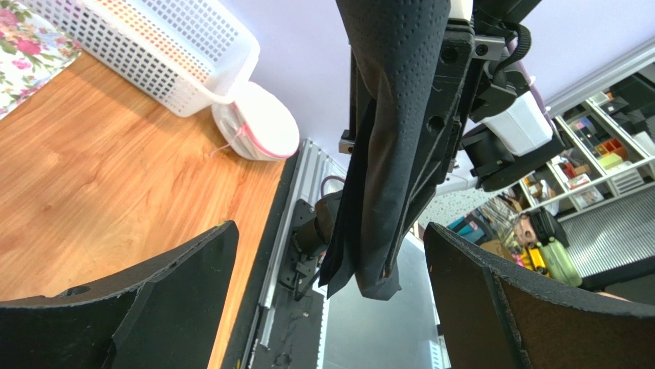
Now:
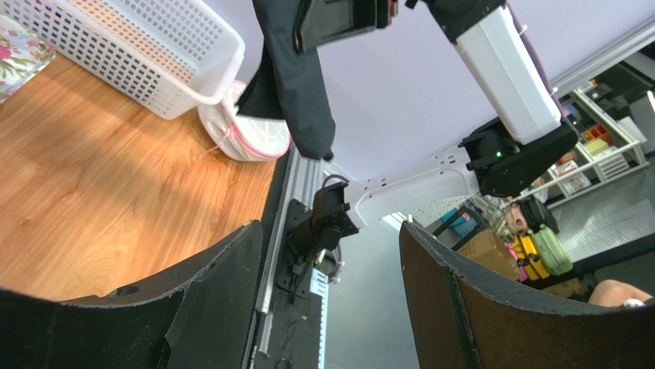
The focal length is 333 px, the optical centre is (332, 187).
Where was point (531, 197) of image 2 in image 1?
[541, 209]
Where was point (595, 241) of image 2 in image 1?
[606, 256]
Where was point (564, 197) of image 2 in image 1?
[575, 210]
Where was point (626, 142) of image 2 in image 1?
[642, 157]
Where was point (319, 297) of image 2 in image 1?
[321, 296]
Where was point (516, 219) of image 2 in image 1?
[525, 231]
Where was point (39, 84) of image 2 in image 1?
[65, 79]
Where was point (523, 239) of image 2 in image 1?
[531, 251]
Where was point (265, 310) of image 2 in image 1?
[267, 305]
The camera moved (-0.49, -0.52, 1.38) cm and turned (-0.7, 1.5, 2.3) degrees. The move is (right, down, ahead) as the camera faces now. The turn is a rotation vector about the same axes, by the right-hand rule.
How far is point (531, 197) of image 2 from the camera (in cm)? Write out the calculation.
In image 1: (541, 209)
Lens distortion: small
Corrected for the turn = (541, 209) rotated by (0.7, -1.5, -2.3) degrees = (530, 197)
Disparity in x = 530 - 531 = -1 px, too small to triangulate
Depth by eye ≈ 403.7 cm
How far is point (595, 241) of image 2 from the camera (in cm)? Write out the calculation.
In image 1: (606, 256)
Lens distortion: small
Corrected for the turn = (606, 256) rotated by (0.7, -1.5, -2.3) degrees = (593, 240)
Disparity in x = 593 - 595 = -2 px, too small to triangulate
Depth by eye ≈ 375.5 cm
